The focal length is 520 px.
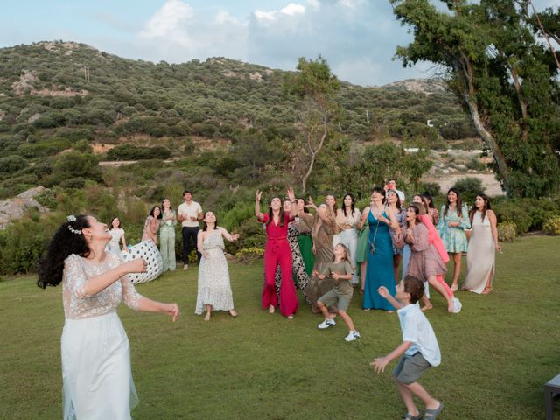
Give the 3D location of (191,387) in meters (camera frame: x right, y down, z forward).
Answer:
(-0.94, 1.88, 5.50)

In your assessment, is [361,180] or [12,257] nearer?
[12,257]

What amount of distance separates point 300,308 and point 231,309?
1144 mm

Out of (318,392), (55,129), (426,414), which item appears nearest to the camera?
(426,414)

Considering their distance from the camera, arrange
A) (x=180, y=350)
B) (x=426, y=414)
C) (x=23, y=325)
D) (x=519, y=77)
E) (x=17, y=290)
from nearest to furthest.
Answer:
(x=426, y=414) → (x=180, y=350) → (x=23, y=325) → (x=17, y=290) → (x=519, y=77)

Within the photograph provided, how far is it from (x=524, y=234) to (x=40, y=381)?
1300 centimetres

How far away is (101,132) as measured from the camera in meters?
48.1

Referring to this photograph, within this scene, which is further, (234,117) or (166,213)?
(234,117)

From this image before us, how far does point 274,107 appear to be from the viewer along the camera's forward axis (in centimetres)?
6016

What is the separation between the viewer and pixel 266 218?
26.8ft

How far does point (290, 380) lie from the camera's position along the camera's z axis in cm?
554

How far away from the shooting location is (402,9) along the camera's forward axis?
16703 mm

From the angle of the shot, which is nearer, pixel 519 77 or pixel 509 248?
pixel 509 248

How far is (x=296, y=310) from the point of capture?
8.03m

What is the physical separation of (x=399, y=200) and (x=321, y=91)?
13769 mm

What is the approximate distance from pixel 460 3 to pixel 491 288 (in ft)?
40.7

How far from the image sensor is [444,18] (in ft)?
54.6

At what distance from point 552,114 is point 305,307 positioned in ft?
44.5

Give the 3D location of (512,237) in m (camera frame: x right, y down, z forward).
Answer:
(6.05, 0.72, 13.51)

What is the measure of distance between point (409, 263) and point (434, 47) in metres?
12.1

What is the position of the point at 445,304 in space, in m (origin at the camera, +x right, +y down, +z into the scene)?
(2.61, 1.49, 8.16)

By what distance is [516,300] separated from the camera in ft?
26.7

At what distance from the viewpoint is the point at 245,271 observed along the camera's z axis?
459 inches
